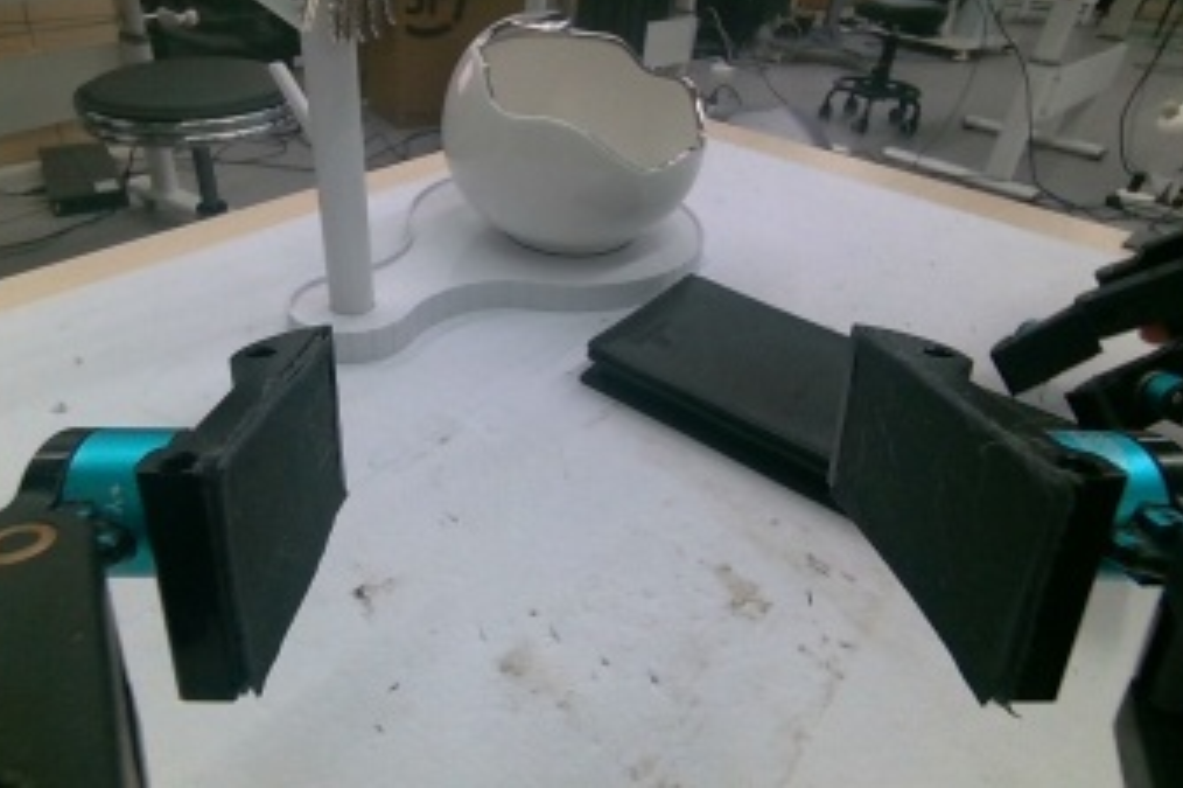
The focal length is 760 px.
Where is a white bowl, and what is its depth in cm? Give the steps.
Pixel: (575, 141)
Endpoints: (456, 73), (675, 204)
Size in pixels = sqrt((675 - 456)^2 + (204 - 73)^2) = 255 px
True size ≈ 12.3 cm
Distance = focal length * true size / size in pixels = 760 * 12.3 / 255 = 36.7 cm
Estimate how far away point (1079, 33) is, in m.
2.452
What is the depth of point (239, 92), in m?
1.073
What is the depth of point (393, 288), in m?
0.360
